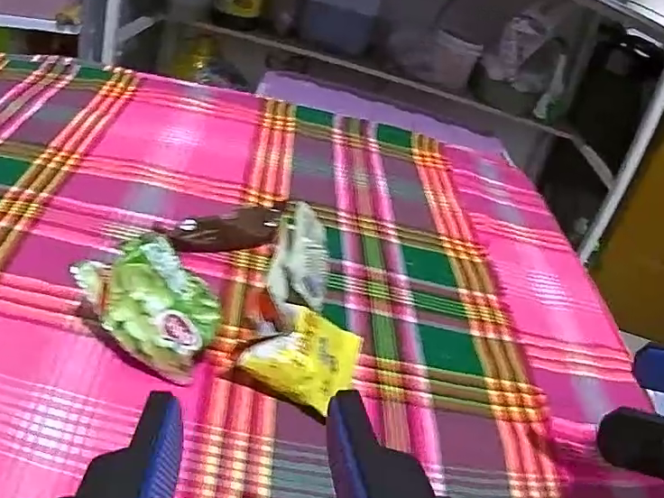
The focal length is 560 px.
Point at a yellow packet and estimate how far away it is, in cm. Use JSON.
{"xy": [308, 365], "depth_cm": 22.7}
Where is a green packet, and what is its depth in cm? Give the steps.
Position in the image: (157, 308)
Endpoints: (112, 338), (188, 271)
Span in pixels = √((188 − 112)² + (338 − 271)²) = 101 px
True span ≈ 4.3 cm
Distance = focal length × true span ÷ span in pixels = 560 × 4.3 ÷ 101 = 23.8 cm
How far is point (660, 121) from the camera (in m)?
0.949
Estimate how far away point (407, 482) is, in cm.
8.8
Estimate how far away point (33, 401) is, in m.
0.209
